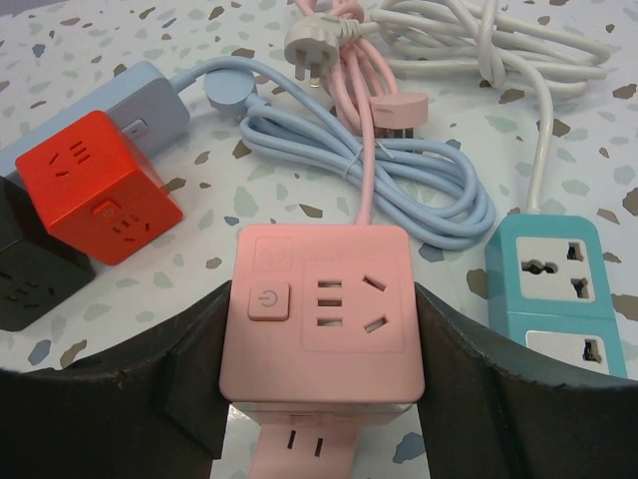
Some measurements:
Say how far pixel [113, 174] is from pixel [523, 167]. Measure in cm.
25.0

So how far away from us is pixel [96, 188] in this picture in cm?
20.9

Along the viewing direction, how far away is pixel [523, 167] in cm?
25.6

